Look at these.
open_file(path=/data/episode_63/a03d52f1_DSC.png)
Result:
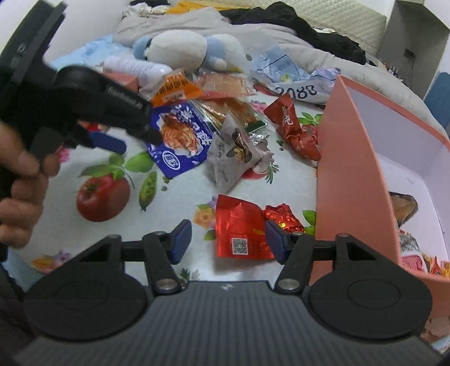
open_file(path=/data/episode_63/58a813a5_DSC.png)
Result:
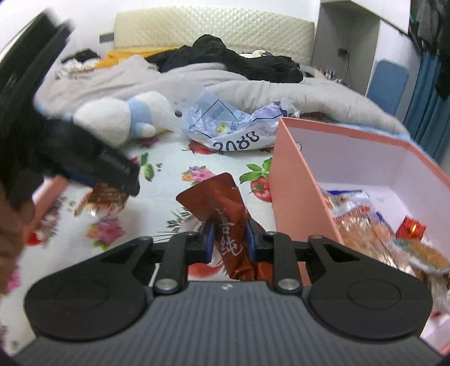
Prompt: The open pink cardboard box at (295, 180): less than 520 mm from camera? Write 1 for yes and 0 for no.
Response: 1

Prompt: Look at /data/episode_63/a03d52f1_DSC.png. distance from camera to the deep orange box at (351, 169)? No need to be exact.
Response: About 164 mm.

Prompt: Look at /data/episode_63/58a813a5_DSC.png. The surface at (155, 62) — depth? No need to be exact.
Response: About 898 mm.

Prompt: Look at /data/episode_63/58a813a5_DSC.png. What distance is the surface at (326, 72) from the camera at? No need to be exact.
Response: About 1722 mm.

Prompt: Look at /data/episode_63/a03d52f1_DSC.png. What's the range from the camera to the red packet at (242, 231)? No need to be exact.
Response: About 176 mm.

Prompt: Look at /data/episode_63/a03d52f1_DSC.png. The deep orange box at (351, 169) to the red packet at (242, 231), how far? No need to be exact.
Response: About 113 mm.

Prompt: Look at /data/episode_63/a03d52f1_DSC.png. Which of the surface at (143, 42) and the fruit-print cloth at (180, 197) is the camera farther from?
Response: The surface at (143, 42).

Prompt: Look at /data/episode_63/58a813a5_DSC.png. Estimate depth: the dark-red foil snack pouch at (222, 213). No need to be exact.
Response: About 127 mm.

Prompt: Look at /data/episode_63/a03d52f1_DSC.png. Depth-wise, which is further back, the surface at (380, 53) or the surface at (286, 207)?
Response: The surface at (380, 53).

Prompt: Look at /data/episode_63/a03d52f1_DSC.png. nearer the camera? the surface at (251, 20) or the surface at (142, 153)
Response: The surface at (142, 153).

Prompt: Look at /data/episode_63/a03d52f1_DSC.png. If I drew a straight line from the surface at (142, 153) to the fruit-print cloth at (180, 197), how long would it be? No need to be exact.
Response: About 91 mm.

